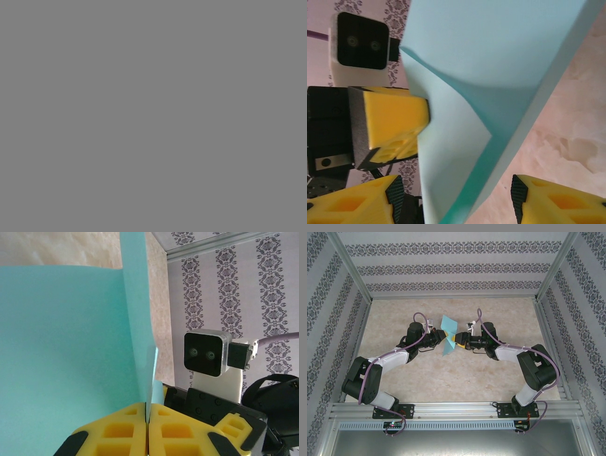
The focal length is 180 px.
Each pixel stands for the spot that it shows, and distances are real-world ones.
[request] Next, the distance between the spot at pixel 31,428 and the spot at pixel 83,403.
[reply] Roughly 4.5 cm.
[request] Out of the spot at pixel 29,313 and the spot at pixel 288,408, which is closer in?
[reply] The spot at pixel 29,313, it seems.
[request] Depth of the paper at 70,335 from the viewer?
[reply] The camera is 17.3 cm from the paper at 70,335.
[request] How far from the spot at pixel 35,249 is the paper at 70,335?
[reply] Straight line: 12.7 cm.
[request] If I'm looking through this camera, how far away is the spot at pixel 291,330?
[reply] Maybe 59.1 cm.
